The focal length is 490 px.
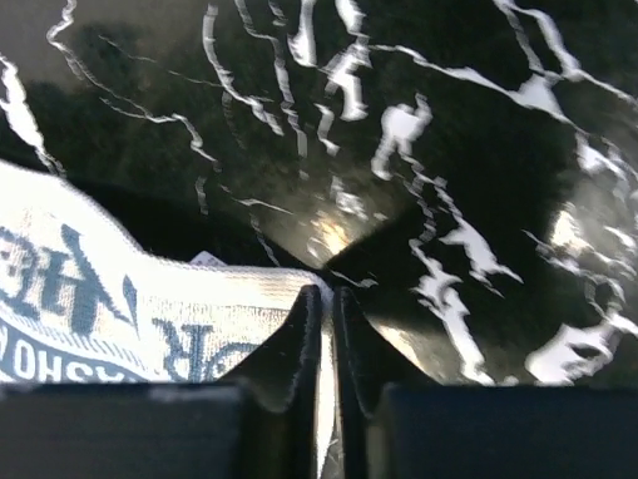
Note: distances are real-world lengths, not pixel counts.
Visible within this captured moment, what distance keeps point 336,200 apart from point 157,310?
79 millimetres

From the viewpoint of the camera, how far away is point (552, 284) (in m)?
0.129

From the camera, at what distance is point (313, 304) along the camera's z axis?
0.133m

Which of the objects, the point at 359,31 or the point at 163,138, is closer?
the point at 359,31

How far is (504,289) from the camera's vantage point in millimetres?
134

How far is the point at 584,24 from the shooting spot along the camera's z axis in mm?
110

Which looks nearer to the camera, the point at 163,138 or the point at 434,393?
the point at 434,393

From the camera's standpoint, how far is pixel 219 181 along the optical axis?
0.156 m

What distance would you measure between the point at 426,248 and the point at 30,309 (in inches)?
6.24

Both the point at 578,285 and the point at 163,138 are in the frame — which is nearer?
the point at 578,285

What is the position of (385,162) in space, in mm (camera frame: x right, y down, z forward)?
(18, -21, 136)

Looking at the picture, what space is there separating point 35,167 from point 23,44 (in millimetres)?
42

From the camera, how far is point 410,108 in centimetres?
12.9

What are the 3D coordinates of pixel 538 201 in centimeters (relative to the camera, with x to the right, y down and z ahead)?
(5.7, -1.0, 12.5)

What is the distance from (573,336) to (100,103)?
0.530 ft

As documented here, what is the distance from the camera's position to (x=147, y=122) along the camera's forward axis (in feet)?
0.522

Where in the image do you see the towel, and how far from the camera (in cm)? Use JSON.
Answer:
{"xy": [53, 294], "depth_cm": 19.1}

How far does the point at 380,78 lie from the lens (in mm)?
130
